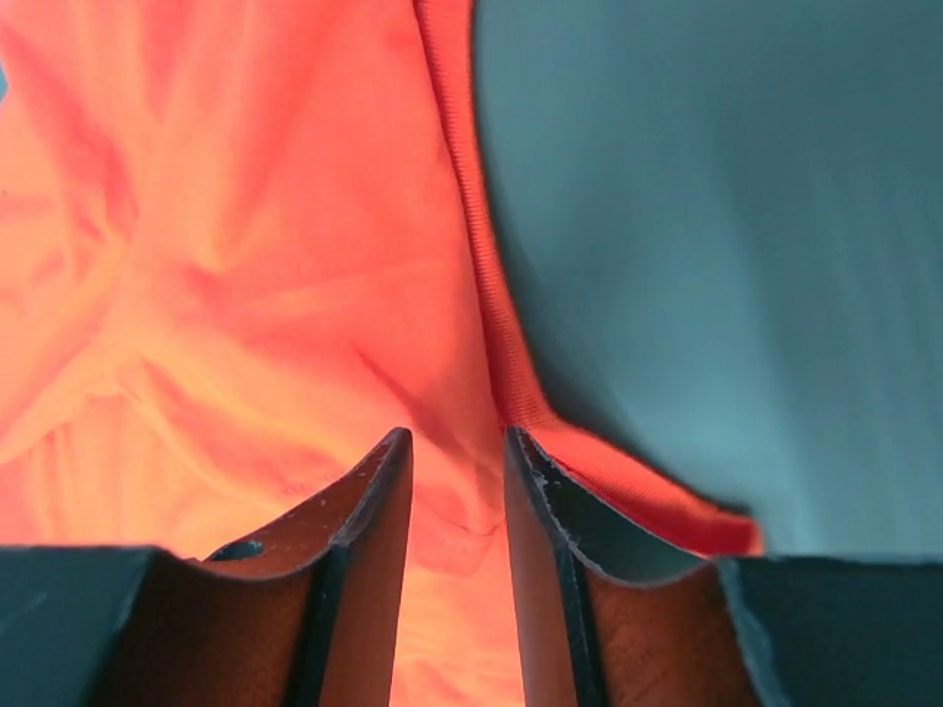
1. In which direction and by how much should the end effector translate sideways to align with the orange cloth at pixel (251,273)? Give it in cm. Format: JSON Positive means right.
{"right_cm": -6.1}
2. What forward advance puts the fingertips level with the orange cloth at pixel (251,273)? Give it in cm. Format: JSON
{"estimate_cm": 4.7}
